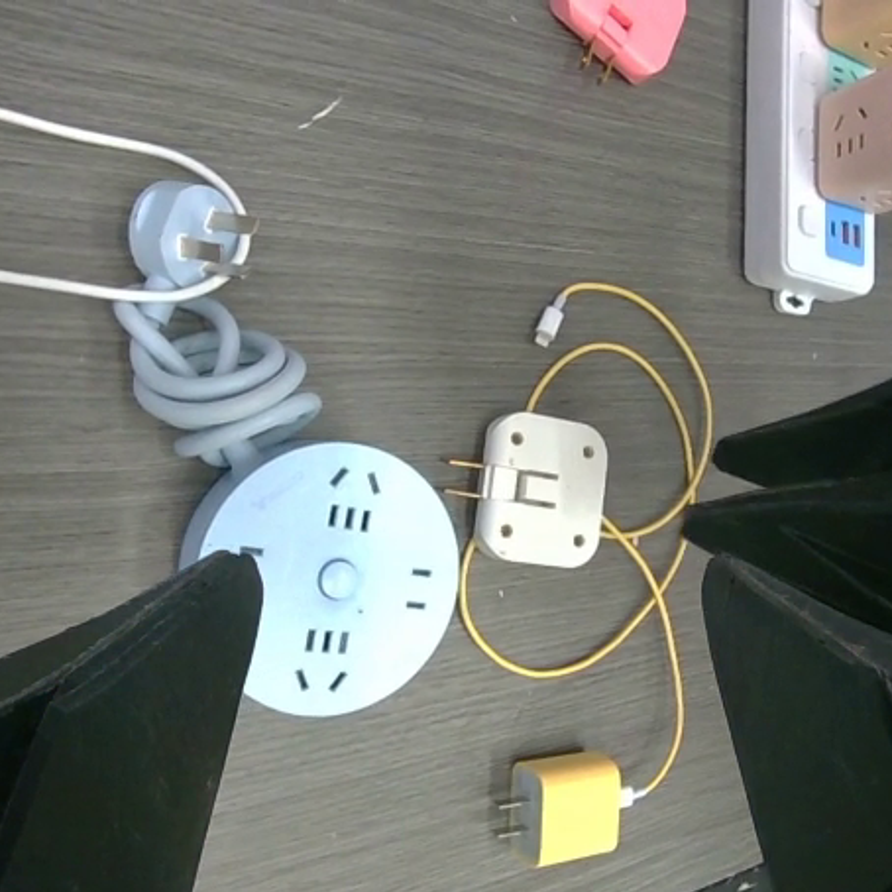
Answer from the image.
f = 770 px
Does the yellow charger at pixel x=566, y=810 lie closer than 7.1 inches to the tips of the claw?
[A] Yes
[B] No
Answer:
B
